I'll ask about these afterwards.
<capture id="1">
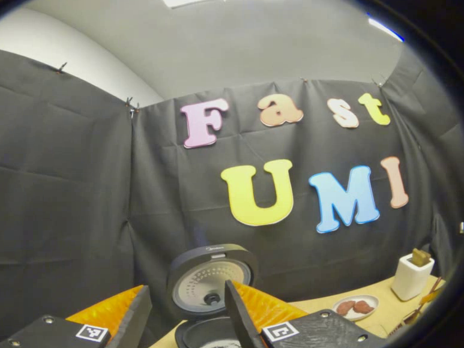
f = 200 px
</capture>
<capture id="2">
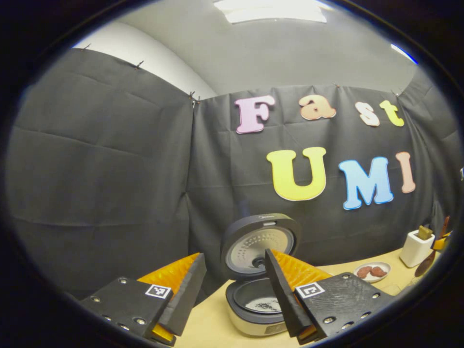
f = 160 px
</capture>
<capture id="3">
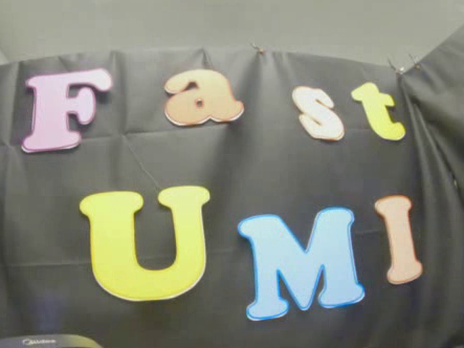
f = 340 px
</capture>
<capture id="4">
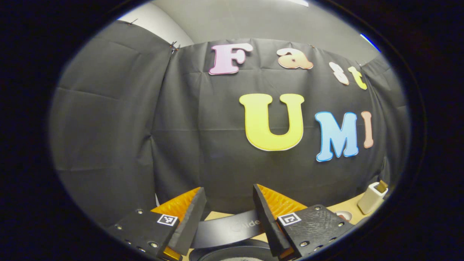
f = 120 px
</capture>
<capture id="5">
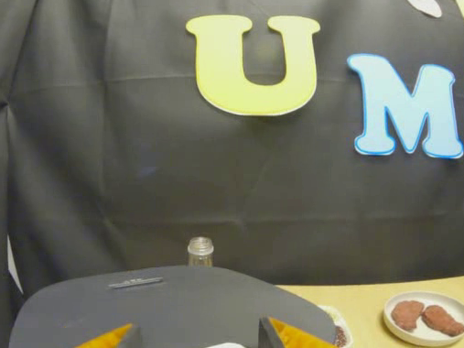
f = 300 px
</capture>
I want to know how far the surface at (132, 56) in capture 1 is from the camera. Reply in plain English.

It's 187.9 cm away.

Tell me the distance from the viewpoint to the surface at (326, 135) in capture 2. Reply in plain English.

The surface at (326, 135) in capture 2 sits about 80.7 cm away.

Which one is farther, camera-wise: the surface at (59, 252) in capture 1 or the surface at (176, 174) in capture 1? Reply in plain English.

The surface at (176, 174) in capture 1 is more distant.

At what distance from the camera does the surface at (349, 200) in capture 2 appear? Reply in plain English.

I'd say 67.6 cm.

